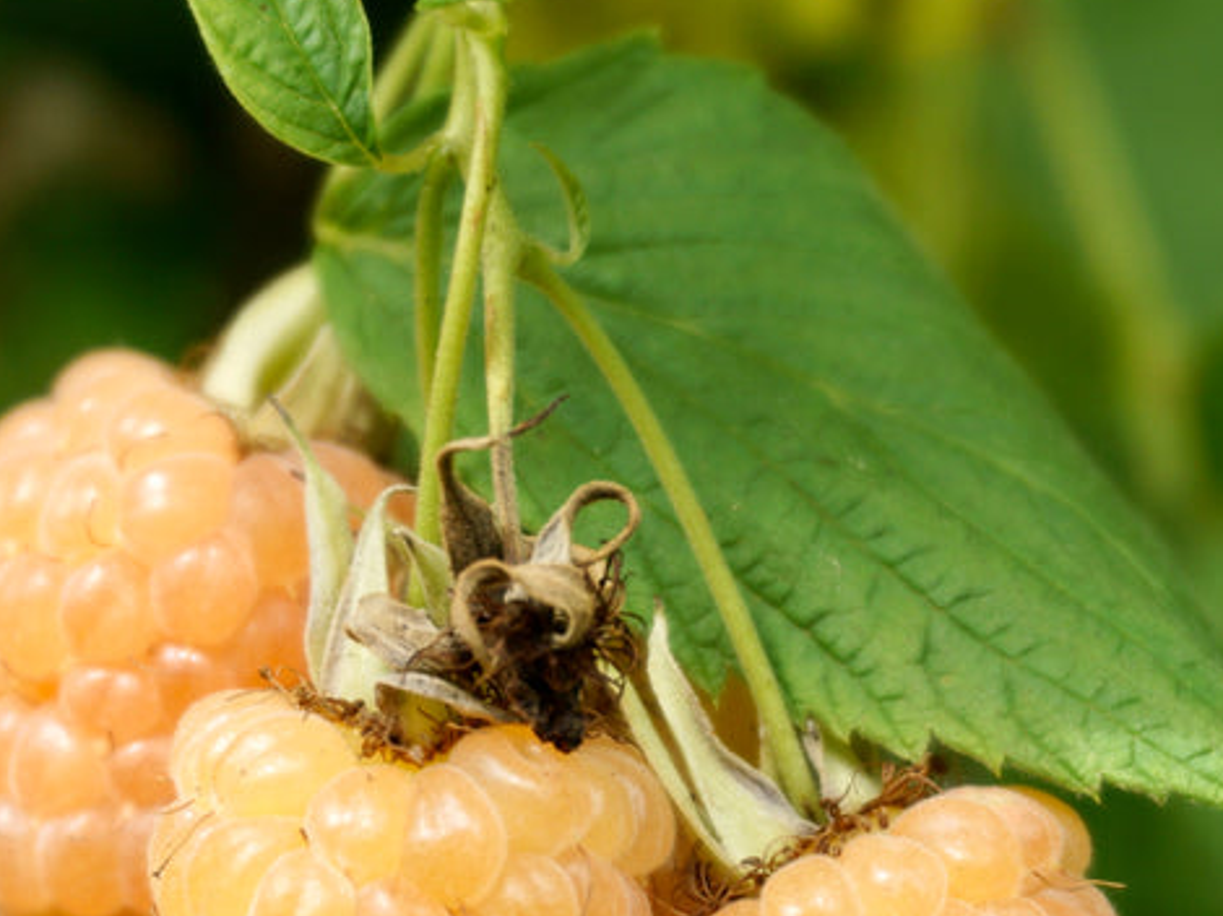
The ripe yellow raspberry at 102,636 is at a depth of five inches.
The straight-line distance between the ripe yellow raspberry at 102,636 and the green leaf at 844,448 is one inch.
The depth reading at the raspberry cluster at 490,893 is five inches.
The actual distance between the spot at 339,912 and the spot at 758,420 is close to one inch.
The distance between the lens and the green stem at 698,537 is five inches.
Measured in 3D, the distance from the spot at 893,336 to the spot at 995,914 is one inch.
